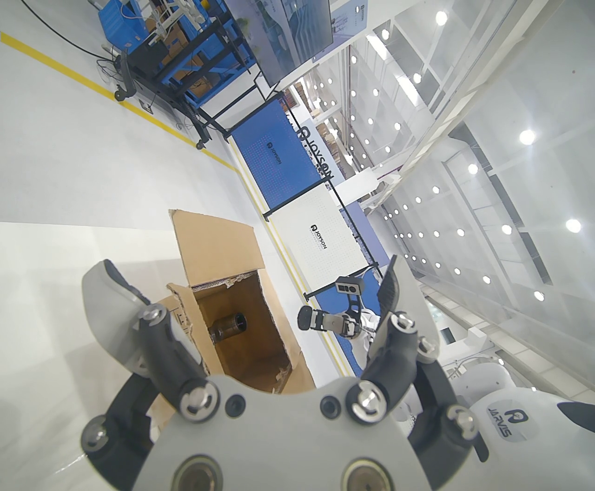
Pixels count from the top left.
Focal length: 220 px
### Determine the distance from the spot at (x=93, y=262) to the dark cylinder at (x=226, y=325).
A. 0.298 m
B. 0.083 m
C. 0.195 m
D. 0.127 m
A. 0.298 m

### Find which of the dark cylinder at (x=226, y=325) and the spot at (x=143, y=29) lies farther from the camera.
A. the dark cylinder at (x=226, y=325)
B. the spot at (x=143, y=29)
B. the spot at (x=143, y=29)

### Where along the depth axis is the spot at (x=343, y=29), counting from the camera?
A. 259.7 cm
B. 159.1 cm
A. 259.7 cm

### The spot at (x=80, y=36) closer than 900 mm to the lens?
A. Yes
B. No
B. No

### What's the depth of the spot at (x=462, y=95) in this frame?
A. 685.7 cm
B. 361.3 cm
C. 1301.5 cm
B. 361.3 cm

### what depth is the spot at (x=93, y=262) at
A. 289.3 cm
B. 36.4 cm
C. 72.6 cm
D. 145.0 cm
B. 36.4 cm

